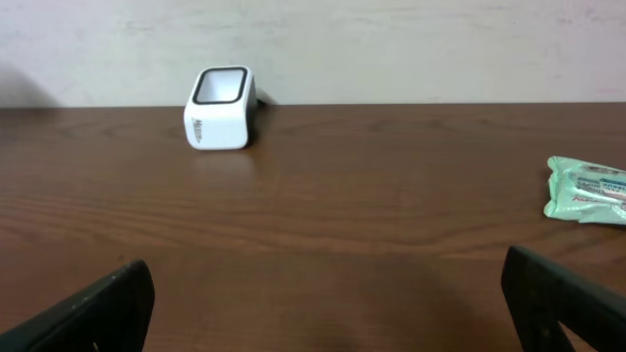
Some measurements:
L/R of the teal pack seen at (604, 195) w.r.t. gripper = right
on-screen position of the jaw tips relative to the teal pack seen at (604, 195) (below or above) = below
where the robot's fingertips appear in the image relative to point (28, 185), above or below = below
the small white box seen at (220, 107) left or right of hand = left
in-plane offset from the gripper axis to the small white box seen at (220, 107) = 13.3 centimeters to the left, 6.0 centimeters down
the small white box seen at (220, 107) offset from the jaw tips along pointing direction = 37.6 centimeters
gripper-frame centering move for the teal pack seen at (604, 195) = 26.5 centimeters to the right, 9.4 centimeters down
